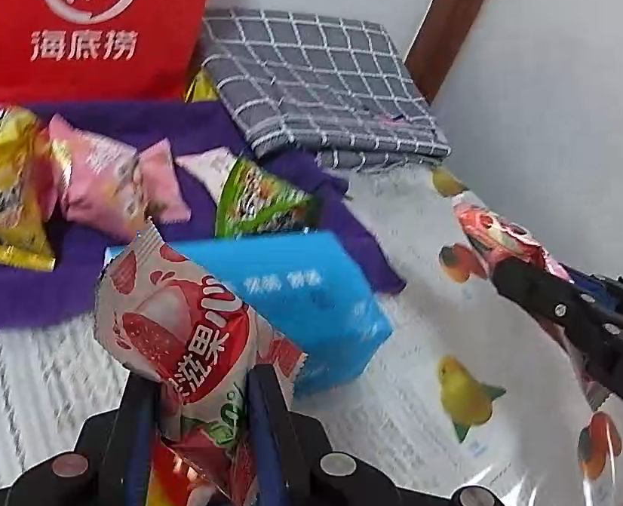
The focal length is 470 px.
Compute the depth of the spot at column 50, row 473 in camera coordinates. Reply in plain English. Looking through the camera, the spot at column 50, row 473 is about 2.5 in away.
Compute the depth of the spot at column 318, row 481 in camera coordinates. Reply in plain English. Looking through the camera, the spot at column 318, row 481 is about 2.9 in away.
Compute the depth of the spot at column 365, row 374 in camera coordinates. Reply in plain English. Looking through the camera, the spot at column 365, row 374 is about 12.6 in away.
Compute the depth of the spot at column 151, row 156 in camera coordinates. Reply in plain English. Looking through the camera, the spot at column 151, row 156 is about 14.1 in away.
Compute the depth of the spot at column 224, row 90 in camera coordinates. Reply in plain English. Looking through the camera, the spot at column 224, row 90 is about 17.3 in away.
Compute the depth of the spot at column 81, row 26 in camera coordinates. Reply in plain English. Looking through the camera, the spot at column 81, row 26 is about 12.9 in away.
